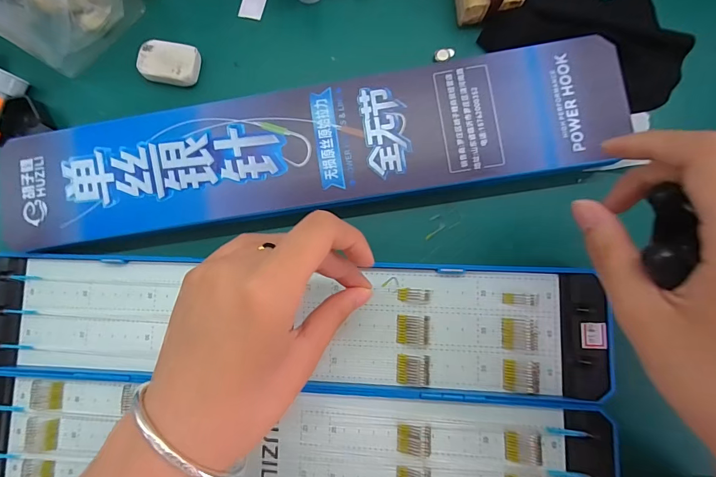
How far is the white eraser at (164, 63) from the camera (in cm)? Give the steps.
Edge pixels: (137, 56), (200, 68)
Real span ≈ 5.2 cm
Span in the image = √((200 - 137)² + (68 - 56)²) = 64 px
Focal length ≈ 380 px
Distance = focal length · real span / span in the image = 380 · 5.2 / 64 = 30.9 cm
